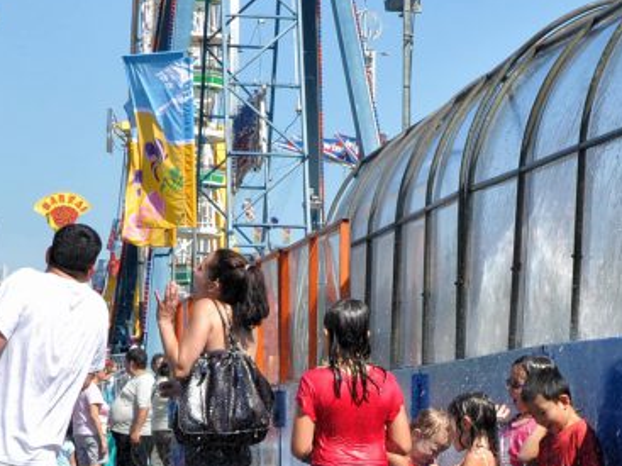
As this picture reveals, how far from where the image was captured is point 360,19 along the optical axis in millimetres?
55682

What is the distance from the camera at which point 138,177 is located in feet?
93.0

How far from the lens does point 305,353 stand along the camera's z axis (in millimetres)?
14807

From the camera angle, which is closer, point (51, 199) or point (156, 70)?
point (156, 70)

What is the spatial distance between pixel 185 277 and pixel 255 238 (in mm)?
6487

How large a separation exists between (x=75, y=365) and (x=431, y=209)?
16.8ft

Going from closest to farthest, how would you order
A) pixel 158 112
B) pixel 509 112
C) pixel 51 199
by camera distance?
pixel 509 112 → pixel 158 112 → pixel 51 199

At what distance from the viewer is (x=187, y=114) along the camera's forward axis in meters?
28.0

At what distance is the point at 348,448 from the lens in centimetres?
751

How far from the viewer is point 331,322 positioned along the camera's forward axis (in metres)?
7.67

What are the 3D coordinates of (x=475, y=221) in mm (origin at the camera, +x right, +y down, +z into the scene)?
(865, -61, 11308)

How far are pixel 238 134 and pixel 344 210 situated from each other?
6187 cm

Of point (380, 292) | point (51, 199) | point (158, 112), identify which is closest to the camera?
point (380, 292)

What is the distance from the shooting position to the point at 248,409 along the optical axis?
8296mm

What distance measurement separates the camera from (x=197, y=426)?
8268 millimetres

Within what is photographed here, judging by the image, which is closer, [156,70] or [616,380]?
[616,380]

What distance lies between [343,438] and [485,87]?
509 cm

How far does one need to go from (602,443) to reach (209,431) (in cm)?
151

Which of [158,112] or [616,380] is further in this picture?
[158,112]

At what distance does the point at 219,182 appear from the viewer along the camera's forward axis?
54334 mm

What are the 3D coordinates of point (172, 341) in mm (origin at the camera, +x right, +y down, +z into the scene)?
(-583, 455, 8863)

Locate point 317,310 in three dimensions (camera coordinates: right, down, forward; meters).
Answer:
(0.05, 0.53, 14.51)

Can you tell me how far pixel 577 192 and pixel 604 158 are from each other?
38 cm
